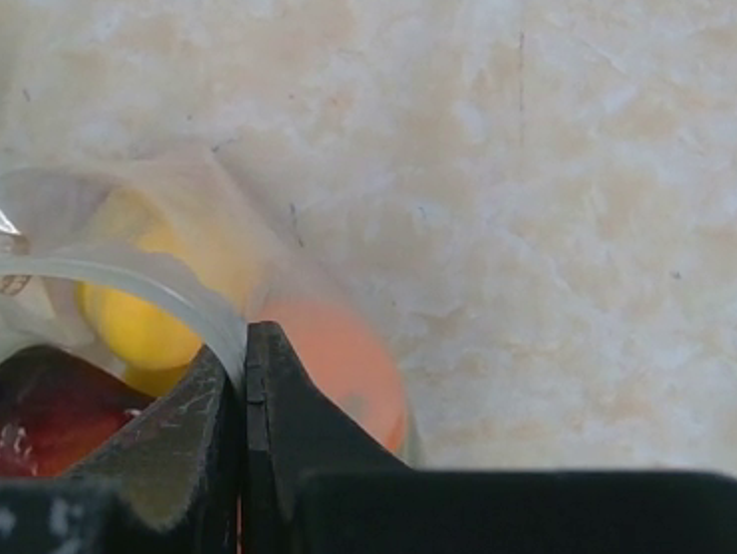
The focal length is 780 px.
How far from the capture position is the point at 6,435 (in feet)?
0.759

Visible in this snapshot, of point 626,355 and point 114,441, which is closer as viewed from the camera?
point 114,441

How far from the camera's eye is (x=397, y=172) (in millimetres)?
409

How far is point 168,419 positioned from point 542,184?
1.173ft

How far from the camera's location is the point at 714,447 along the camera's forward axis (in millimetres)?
423

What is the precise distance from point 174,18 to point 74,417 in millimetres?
241

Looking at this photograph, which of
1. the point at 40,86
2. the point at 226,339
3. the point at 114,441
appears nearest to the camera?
the point at 114,441

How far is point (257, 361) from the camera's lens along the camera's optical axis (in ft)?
0.387

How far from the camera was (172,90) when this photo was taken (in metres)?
0.390

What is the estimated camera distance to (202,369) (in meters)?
0.113

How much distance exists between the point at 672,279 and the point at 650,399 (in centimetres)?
6.4

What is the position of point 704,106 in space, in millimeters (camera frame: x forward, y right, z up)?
(453, 185, 95)

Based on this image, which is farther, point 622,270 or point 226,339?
point 622,270

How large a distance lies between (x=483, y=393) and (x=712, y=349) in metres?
0.126

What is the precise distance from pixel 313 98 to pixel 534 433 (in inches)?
7.98

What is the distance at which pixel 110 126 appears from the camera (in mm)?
380

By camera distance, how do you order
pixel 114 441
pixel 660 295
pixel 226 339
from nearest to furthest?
1. pixel 114 441
2. pixel 226 339
3. pixel 660 295

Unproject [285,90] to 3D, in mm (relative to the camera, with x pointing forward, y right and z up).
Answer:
(403, -44, 98)

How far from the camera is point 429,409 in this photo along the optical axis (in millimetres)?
395

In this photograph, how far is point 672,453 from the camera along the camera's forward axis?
41.8cm

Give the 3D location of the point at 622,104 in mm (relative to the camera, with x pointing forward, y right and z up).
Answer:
(442, 138, 95)

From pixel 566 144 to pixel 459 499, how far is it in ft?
1.368

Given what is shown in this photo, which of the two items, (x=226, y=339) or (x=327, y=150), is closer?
(x=226, y=339)
